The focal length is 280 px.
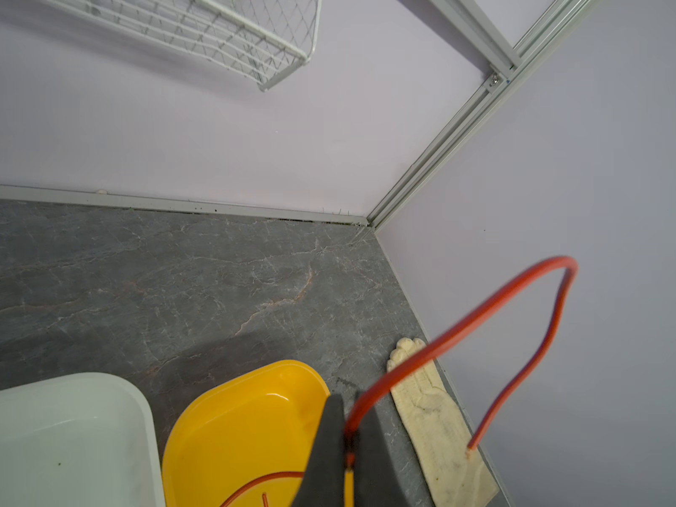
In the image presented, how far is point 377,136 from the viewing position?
52.0 cm

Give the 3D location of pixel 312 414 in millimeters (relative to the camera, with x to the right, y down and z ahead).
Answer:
(-30, 176, 338)

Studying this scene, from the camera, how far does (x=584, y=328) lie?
1.433 feet

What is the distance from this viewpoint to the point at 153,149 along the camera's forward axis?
1.229 feet

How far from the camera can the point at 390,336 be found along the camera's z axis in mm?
522

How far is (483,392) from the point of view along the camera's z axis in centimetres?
55.5

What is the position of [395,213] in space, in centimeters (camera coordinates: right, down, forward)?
(14.1, -9.3, 69.8)

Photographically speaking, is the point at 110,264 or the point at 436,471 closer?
the point at 110,264

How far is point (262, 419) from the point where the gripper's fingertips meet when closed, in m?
0.279

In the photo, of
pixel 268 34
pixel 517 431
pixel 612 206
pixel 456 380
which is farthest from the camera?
pixel 456 380

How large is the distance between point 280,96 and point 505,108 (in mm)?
406

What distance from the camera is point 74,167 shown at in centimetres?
35.3

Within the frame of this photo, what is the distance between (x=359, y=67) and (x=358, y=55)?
0.052 ft

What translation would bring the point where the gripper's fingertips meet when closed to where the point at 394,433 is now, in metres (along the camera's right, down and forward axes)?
(0.083, 0.196, 0.324)

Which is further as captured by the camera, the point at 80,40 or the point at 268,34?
the point at 80,40

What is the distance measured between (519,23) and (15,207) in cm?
70.9

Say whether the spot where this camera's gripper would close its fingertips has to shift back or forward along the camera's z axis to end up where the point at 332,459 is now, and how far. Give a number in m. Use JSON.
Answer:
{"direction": "back", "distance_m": 0.027}

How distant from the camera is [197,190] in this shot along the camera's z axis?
1.491 feet

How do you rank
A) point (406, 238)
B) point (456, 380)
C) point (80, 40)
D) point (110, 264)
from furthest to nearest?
point (406, 238) > point (456, 380) > point (110, 264) > point (80, 40)

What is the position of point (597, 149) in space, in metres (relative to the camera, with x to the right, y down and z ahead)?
(0.389, -0.146, 0.419)

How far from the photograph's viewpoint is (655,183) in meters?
0.376

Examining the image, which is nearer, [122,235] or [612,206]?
[122,235]

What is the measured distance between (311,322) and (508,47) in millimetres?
500

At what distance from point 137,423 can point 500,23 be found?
2.108 ft

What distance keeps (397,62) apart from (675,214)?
41.7 centimetres

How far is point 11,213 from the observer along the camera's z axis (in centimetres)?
31.1

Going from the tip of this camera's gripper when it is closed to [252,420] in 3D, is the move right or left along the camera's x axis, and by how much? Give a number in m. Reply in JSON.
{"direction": "left", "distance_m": 0.096}
